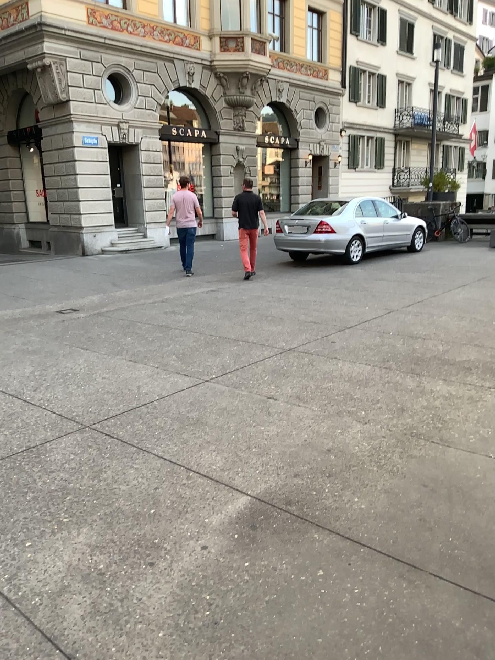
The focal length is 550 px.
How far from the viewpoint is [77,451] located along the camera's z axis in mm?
3268

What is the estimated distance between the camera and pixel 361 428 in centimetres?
345

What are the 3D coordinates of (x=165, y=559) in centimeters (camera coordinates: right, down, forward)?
(-34, 95, 226)

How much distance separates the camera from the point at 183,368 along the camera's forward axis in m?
4.76

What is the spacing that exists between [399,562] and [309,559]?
0.36 metres

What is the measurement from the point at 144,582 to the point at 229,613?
1.25 feet

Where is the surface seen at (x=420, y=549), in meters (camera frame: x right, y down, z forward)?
(0.71, 0.91, 2.27)

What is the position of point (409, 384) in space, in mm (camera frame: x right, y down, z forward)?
(1225, 426, 4164)

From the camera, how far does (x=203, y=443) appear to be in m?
3.34

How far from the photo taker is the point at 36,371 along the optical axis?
15.8 feet

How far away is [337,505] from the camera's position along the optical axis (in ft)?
8.57

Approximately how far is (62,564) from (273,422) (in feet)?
5.49

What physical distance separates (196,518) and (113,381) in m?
2.16

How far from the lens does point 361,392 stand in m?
4.07

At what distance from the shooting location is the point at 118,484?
9.39ft

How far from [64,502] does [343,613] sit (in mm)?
1468

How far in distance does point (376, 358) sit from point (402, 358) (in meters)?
0.22

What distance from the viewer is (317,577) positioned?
2.12 m
